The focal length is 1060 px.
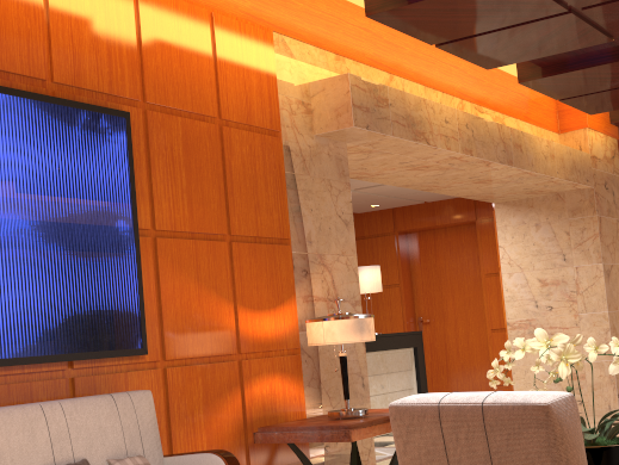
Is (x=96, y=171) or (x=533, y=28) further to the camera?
(x=533, y=28)

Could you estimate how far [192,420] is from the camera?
6.50 m

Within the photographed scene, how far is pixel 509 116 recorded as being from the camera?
12.2 meters

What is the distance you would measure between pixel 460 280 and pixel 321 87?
826 centimetres

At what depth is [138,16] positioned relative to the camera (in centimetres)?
658

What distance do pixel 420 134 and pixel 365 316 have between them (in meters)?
2.76

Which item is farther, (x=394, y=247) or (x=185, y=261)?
(x=394, y=247)

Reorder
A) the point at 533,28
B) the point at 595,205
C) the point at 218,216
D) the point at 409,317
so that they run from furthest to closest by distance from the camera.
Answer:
1. the point at 409,317
2. the point at 595,205
3. the point at 533,28
4. the point at 218,216

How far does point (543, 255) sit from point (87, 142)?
29.2ft

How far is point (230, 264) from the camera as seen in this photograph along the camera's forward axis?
7110mm

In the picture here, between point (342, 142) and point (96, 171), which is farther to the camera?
point (342, 142)

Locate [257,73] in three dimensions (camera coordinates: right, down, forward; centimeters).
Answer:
(-38, -115, 767)

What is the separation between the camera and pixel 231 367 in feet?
22.7

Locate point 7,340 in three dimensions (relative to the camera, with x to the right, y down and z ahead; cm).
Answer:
(-152, 54, 523)

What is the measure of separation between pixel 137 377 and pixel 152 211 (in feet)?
3.40

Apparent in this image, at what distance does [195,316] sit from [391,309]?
9.81 m

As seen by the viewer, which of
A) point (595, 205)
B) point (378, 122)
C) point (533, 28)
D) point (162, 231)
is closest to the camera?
point (162, 231)

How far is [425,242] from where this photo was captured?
16405 millimetres

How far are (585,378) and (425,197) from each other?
3132mm

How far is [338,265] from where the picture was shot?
331 inches

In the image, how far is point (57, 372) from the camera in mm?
5598

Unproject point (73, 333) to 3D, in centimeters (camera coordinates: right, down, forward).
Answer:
(-128, 55, 564)

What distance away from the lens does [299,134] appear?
817cm
